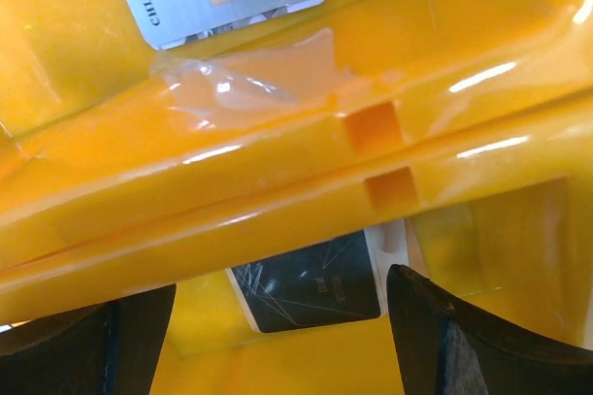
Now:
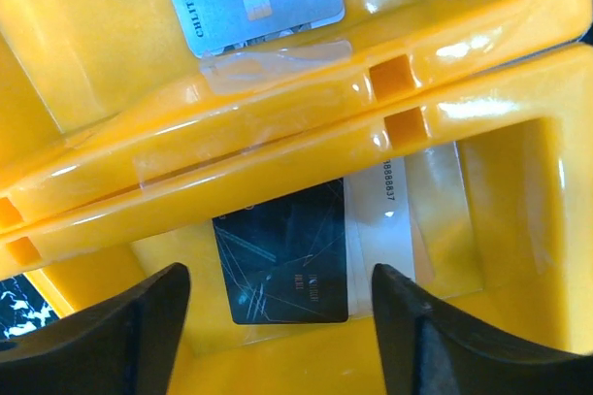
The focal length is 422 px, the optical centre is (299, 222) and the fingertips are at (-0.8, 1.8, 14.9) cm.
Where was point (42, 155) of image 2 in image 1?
out of view
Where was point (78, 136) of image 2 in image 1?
[30, 141]
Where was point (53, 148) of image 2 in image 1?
[1, 159]
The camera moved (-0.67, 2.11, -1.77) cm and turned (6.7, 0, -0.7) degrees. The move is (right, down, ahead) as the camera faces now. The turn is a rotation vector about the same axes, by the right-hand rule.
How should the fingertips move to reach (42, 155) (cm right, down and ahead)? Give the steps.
Same point in image 1: out of view, so can't triangulate
Depth ≈ 13.0 cm
Right of the camera = (x − centre x) × depth ÷ focal length = (42 − 299) × 13.0 ÷ 422 = -7.9 cm
Down from the camera = (y − centre y) × depth ÷ focal length = (155 − 222) × 13.0 ÷ 422 = -2.1 cm
From the fingertips = (right, down, depth) − fingertips = (-7.9, -2.1, 13.0) − (-0.8, 1.8, 14.9) = (-7.1, -3.9, -1.9) cm
Would the fingertips close on that exact spot? no
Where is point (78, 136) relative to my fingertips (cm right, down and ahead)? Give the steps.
Same point in image 1: (30, 141)
Lens distortion: small
With the camera's turn undone = (30, 141) rotated by (-6.7, 0, 0.7) degrees = (35, 188)
Shift in y = 188 − 136 = 52 px
Pixels from centre = 188 − 222 = -34 px
Depth = (focal length × move down − pixels from centre × move ahead) ÷ shift = (422 × 2.11 − (-34) × (-1.77)) ÷ 52 = (890.42 − 60.18) ÷ 52 = 830.24 ÷ 52 = 16.0 cm
Right of the camera = (x − centre x) × depth ÷ focal length = (78 − 299) × 16.0 ÷ 422 = -8.4 cm
Down from the camera = (y − centre y) × depth ÷ focal length = (136 − 222) × 16.0 ÷ 422 = -3.3 cm
From the fingertips = (right, down, depth) − fingertips = (-8.4, -3.3, 16.0) − (-0.8, 1.8, 14.9) = (-7.6, -5.1, 1.1) cm
Would the fingertips close on that exact spot? no
